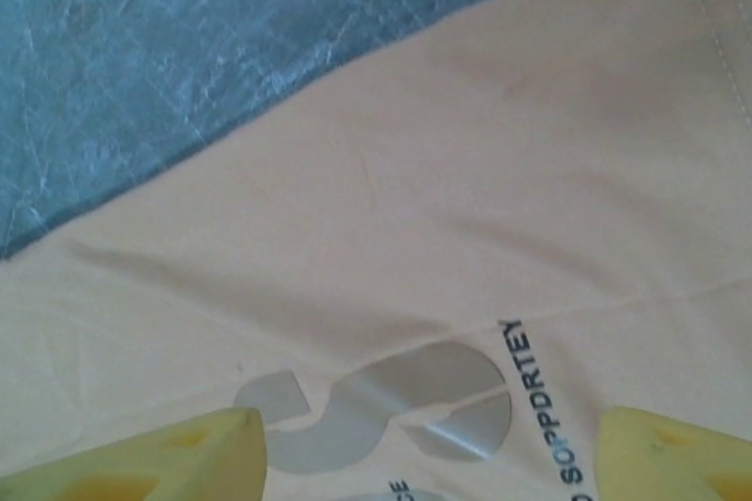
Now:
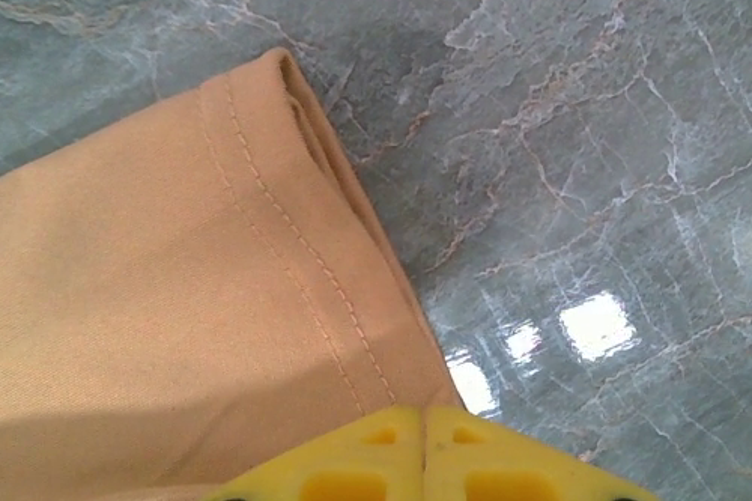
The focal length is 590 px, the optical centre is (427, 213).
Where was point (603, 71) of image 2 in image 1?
out of view
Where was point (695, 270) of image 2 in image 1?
out of view
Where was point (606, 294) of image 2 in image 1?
out of view
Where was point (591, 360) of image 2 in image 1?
out of view
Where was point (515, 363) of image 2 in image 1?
out of view
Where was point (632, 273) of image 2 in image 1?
out of view
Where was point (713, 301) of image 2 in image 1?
out of view
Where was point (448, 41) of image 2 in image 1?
out of view
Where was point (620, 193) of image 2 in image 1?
out of view
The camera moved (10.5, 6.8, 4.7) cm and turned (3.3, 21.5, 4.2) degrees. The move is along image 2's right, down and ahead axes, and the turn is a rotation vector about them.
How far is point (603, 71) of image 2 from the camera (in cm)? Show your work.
In image 1: out of view, so can't triangulate
Depth by eye: about 12.6 cm
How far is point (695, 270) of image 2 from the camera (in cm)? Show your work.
In image 1: out of view, so can't triangulate
Depth by eye: about 13.8 cm
